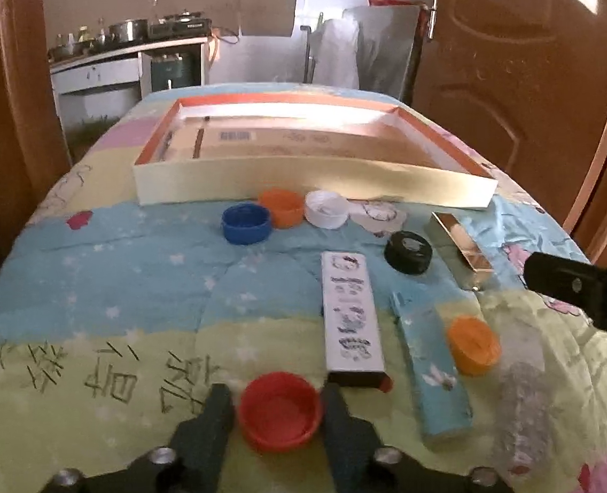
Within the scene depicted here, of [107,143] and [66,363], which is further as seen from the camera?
[107,143]

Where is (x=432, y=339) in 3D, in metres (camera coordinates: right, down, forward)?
(0.060, 0.040, 0.139)

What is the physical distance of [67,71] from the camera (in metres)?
1.207

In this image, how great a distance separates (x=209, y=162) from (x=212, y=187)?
20mm

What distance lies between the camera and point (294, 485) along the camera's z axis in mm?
91

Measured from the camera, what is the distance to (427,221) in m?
0.238

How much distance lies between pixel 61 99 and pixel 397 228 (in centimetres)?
196.1

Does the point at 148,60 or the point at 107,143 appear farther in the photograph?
the point at 148,60

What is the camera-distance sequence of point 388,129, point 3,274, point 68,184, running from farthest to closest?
1. point 388,129
2. point 68,184
3. point 3,274

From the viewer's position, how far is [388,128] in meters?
0.416

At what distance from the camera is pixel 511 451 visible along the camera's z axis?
0.299 feet

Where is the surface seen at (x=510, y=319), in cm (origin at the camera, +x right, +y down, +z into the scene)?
(12.7, 3.8, 16.7)

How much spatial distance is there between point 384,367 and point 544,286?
3.39 inches

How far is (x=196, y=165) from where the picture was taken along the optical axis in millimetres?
209

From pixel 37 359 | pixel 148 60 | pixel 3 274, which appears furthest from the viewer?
pixel 148 60

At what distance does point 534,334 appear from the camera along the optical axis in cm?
14.0

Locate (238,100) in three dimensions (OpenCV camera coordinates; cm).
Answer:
(-7.9, -19.3, 39.0)

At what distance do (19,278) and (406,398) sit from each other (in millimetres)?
231

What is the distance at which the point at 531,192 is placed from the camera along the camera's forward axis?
23.80 inches

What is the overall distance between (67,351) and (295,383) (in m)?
0.107

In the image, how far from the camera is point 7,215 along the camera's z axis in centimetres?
18.6

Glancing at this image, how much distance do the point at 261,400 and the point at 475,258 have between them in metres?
0.151
